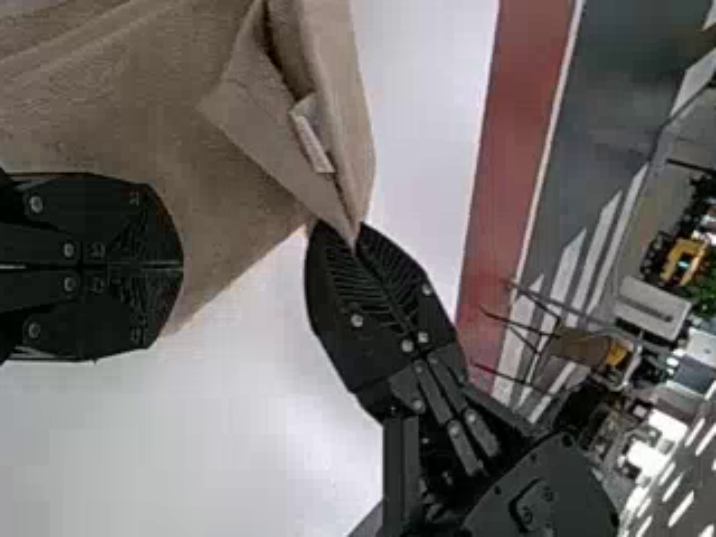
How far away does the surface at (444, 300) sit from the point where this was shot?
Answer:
Approx. 0.66 m
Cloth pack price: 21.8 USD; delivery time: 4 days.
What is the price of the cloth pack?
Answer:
The cloth pack costs 21.8 USD.
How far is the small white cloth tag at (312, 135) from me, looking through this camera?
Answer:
Approx. 0.19 m
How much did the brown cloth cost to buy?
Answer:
The photo can't show what the cloth cost, so I can't tell.
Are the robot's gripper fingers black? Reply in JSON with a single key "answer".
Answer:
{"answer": "yes"}
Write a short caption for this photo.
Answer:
Robot gripper pinching a brown cloth
